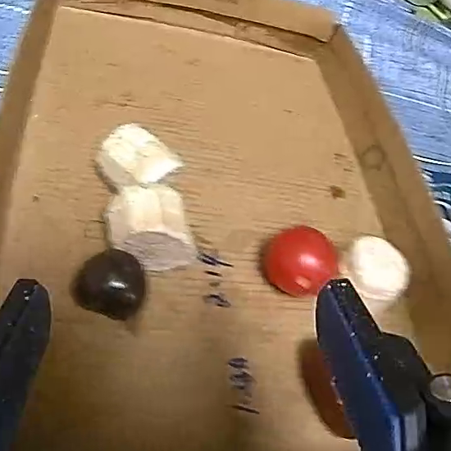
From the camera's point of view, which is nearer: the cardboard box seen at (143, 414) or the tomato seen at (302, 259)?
The cardboard box, by the look of it.

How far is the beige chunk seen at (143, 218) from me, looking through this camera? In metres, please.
Somewhere near 0.19 metres.

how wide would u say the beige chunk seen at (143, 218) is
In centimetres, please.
I'd say 3 centimetres.

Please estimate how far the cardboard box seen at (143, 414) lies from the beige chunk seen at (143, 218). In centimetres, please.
Roughly 7 centimetres.

